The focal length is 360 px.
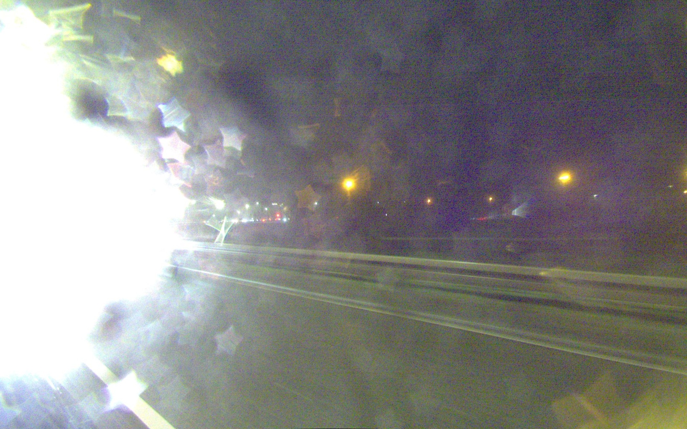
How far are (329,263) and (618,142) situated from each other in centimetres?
641

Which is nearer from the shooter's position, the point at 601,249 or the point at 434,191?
the point at 601,249

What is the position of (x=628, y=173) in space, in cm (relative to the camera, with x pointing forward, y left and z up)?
(744, -606, 81)

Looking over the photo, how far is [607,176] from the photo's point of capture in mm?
7688

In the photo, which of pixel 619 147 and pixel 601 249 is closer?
pixel 619 147

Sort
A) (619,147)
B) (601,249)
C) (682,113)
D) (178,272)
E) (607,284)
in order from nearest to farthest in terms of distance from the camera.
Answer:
(607,284) → (682,113) → (619,147) → (601,249) → (178,272)

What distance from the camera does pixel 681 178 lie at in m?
6.76

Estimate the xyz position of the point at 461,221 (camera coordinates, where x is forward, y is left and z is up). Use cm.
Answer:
(950, -328, -21)

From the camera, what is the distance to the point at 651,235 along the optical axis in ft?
23.1

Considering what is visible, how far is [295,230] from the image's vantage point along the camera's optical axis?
13513mm

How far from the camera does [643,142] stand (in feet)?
22.6

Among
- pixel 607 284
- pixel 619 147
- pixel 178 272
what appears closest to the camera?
pixel 607 284

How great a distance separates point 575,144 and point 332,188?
6688 millimetres

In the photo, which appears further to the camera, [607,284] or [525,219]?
[525,219]

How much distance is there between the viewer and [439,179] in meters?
11.4

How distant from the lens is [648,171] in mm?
7220

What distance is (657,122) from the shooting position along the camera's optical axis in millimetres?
6899

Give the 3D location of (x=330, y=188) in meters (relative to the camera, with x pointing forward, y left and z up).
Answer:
(11.62, 0.26, 0.80)

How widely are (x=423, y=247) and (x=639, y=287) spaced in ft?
18.8

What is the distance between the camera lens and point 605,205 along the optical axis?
297 inches

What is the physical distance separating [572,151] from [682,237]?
2.53m

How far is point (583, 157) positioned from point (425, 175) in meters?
4.61

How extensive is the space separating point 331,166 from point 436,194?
11.3 ft
